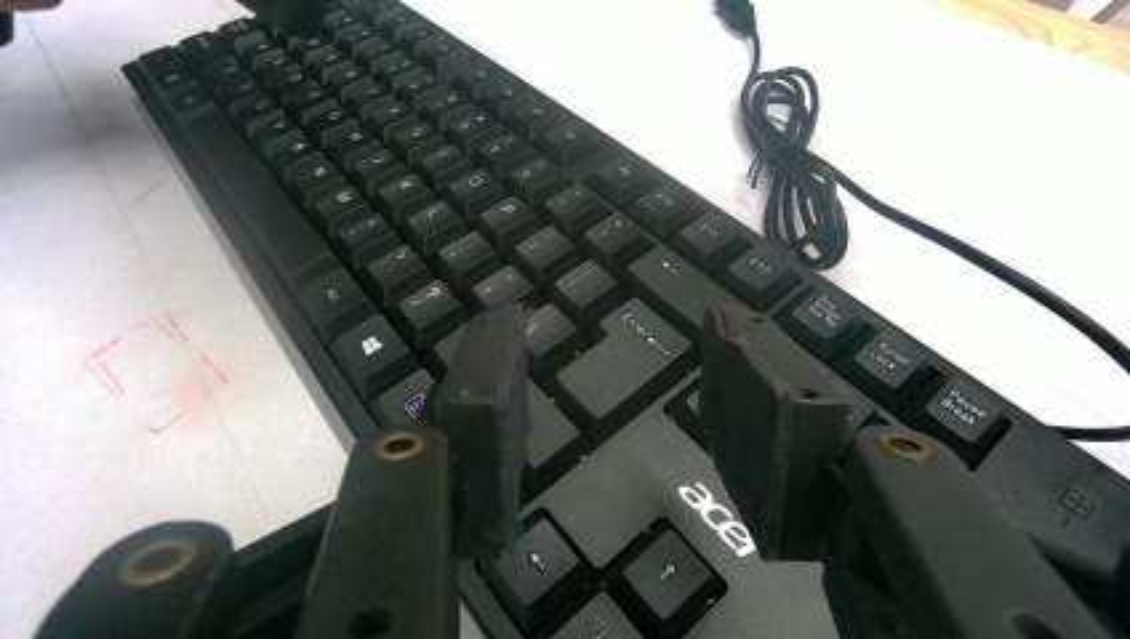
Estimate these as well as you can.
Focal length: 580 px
If the image is split into two equal columns numbered 0 and 1 from the right, which holds the faint red square, column 0 or column 1?
Answer: column 1
Sorting the image centre and the faint red square by x ascending, which comes first, the centre or the object?
Answer: the object
